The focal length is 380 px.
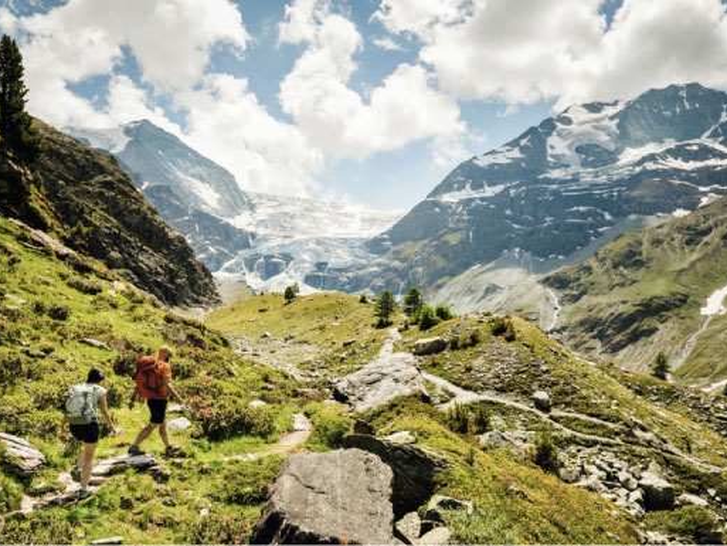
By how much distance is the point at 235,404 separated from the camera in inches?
808

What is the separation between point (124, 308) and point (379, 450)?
27.4m

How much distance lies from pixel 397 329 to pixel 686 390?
36.9 metres

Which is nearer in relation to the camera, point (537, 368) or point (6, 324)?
point (6, 324)

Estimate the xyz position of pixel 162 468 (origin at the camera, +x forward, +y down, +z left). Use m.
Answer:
(13.58, 7.02, 7.22)

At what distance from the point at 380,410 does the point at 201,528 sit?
13476 millimetres

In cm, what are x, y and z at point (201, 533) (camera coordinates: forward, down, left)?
(1101, 757, 469)

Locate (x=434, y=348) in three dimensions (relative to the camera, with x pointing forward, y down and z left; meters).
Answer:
(43.07, 8.45, -7.92)

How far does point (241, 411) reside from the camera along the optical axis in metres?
19.4

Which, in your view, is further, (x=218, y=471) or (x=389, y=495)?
(x=218, y=471)

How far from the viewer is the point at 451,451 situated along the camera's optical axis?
1601 centimetres

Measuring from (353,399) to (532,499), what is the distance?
15.0 m

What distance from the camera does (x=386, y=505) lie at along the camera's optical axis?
11767 mm

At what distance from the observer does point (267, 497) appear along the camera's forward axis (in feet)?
41.4

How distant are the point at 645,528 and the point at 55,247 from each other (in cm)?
4716

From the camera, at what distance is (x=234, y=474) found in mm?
14449

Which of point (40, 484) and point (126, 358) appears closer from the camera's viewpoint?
point (40, 484)

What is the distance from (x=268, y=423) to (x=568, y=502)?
13873 mm

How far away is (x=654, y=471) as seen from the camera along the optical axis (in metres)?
22.6

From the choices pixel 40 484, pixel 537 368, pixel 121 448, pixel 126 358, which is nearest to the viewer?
pixel 40 484

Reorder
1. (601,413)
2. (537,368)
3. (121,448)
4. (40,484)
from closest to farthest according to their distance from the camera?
(40,484) < (121,448) < (601,413) < (537,368)

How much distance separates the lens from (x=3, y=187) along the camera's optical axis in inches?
1364

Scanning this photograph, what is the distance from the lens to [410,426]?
18.3 m
